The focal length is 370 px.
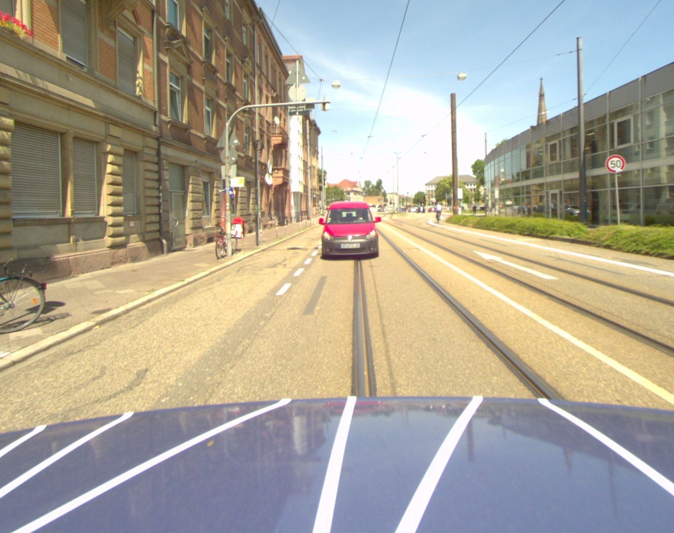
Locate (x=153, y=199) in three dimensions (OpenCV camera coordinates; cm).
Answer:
(-604, -223, 1234)

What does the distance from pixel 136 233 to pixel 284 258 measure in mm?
4698

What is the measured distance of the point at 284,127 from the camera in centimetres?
3407

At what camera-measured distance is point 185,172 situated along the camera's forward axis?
14866 millimetres

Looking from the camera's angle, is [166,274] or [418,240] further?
[418,240]

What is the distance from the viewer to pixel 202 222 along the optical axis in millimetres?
16463

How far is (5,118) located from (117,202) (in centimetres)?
356

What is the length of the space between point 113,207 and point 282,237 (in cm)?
1145

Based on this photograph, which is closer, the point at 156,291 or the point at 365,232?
the point at 156,291

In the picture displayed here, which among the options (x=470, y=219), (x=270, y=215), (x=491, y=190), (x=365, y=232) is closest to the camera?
(x=365, y=232)

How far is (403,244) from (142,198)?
395 inches

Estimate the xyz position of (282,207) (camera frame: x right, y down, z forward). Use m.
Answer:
(-4.91, -5.43, 33.55)

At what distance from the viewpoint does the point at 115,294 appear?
7.98 meters

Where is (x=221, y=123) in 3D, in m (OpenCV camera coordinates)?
(-5.80, -7.15, 18.04)

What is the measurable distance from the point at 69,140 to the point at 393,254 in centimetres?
988

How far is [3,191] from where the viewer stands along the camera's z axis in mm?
7128

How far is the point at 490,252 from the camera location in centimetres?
1252

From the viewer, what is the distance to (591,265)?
9.64m

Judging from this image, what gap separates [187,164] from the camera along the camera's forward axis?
14636 mm

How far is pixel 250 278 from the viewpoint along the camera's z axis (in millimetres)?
9650

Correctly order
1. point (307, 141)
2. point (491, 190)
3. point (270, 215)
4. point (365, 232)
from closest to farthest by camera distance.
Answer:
1. point (365, 232)
2. point (270, 215)
3. point (491, 190)
4. point (307, 141)

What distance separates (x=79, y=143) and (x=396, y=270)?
8.73 metres
